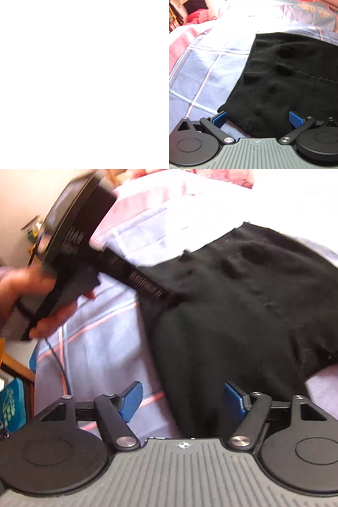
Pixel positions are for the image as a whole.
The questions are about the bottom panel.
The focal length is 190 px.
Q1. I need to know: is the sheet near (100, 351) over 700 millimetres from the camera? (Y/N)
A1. N.

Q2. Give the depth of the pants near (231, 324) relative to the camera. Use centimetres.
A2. About 22.9 centimetres.

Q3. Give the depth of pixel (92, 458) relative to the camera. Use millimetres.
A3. About 48 millimetres.

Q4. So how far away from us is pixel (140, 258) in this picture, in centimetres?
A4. About 38.5 centimetres.

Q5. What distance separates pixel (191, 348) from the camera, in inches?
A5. About 8.8 inches.

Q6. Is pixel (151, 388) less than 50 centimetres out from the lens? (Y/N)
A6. Y.

